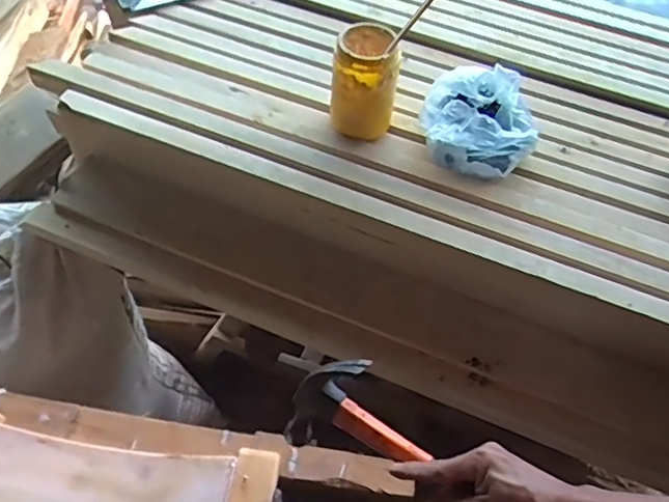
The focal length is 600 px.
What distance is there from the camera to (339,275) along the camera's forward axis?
36.93 inches

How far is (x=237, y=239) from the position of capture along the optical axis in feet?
3.156

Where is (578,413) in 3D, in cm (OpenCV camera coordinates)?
(31.5, 21.0, 76.8)

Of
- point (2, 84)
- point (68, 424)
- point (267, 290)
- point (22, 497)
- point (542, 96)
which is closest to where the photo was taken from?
point (22, 497)

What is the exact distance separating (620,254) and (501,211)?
164mm

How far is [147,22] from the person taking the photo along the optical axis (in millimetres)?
1035

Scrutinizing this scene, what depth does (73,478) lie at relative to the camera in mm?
670

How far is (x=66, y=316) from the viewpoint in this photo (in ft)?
3.045

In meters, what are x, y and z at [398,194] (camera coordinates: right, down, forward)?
(0.089, -0.079, 0.829)

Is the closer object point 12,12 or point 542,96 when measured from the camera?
point 542,96

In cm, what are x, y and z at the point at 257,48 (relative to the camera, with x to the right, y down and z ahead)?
(-13.0, -34.4, 101.4)

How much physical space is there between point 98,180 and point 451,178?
549 millimetres

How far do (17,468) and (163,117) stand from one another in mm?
505

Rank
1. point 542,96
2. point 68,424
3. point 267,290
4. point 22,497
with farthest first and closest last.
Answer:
point 542,96
point 267,290
point 68,424
point 22,497

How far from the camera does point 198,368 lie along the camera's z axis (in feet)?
4.993

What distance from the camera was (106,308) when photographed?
1.023 metres

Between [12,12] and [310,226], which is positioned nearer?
[310,226]

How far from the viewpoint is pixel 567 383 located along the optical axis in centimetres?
79.4

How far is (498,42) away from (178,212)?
61.6 cm

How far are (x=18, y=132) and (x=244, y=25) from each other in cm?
88.9

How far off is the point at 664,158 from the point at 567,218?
220 mm

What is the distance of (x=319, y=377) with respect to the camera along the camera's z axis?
608mm

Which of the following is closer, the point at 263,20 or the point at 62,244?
the point at 62,244
